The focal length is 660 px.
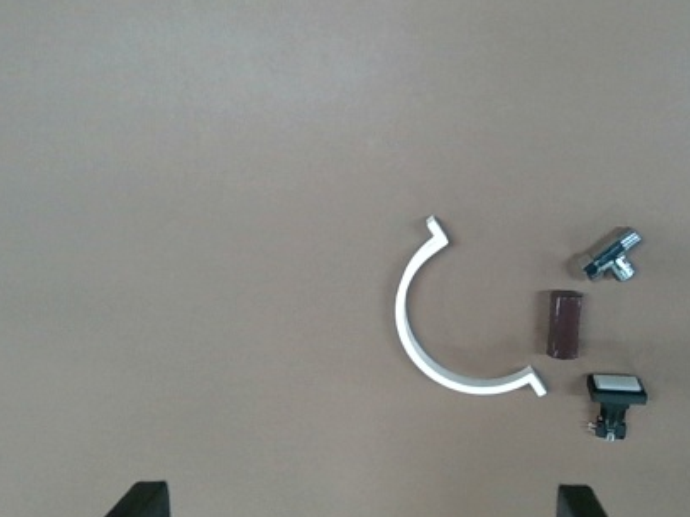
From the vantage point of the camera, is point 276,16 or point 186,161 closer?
point 276,16

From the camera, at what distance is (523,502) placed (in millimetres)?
654

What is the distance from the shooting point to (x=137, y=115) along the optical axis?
2.144 ft

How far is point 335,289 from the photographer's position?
64.9cm

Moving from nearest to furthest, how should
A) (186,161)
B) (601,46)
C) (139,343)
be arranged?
(601,46) → (186,161) → (139,343)

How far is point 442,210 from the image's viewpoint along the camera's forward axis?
2.022 ft

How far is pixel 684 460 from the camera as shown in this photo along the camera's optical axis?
2.022 feet

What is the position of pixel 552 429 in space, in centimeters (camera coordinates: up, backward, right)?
(-17.2, -63.5, 20.7)

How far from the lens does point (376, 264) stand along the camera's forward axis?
25.11 inches

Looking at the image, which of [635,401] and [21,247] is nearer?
[635,401]

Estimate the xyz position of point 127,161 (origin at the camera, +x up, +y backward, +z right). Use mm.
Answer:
(95, -664, -211)

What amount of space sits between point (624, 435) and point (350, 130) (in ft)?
1.29

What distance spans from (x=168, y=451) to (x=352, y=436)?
203mm

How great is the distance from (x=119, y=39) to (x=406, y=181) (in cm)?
30.3

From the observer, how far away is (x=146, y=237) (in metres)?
0.68

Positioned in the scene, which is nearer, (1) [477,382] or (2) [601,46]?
(2) [601,46]

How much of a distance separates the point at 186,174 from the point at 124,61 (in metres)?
0.12

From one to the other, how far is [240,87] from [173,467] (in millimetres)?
406

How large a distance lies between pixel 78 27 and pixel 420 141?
34.2 cm

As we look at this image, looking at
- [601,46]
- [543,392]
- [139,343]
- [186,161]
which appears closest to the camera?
[601,46]

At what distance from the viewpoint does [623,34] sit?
0.56m

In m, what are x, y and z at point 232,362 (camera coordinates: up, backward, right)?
(-0.107, -0.684, -0.114)

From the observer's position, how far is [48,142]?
67.5 cm
